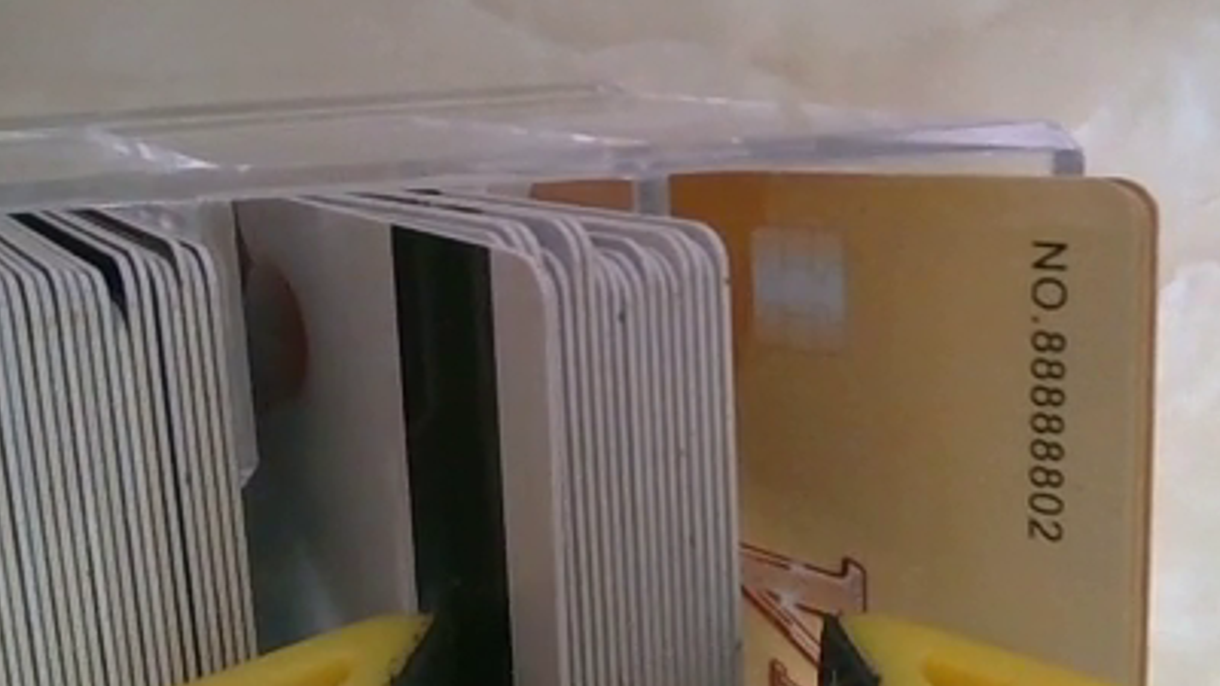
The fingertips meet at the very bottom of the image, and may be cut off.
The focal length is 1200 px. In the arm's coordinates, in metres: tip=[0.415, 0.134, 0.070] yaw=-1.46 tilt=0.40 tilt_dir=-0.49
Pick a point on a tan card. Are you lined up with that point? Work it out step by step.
Tan card: pixel (943, 330)
Going straight down, the gripper lands at: (643, 673)
Error right in the image: about 0.025 m
Error up in the image: about 0.025 m
Image right, in the arm's axes = (cos(yaw), sin(yaw)) = (cos(-1.46), sin(-1.46)) = (0.111, -0.994)
Image up, in the arm's axes = (-sin(yaw), cos(yaw)) = (0.994, 0.111)
Move = error right * image right + error up * image up = 0.025 * (0.111, -0.994) + 0.025 * (0.994, 0.111) = (0.028, -0.022) m
New position = tip + move = (0.415, 0.134) + (0.028, -0.022) = (0.443, 0.112) m
Length of the move = sqrt(0.028^2 + (-0.022)^2) = 0.036 m
Lined up (within 0.02 m)? 0.036 >= 0.02, so no
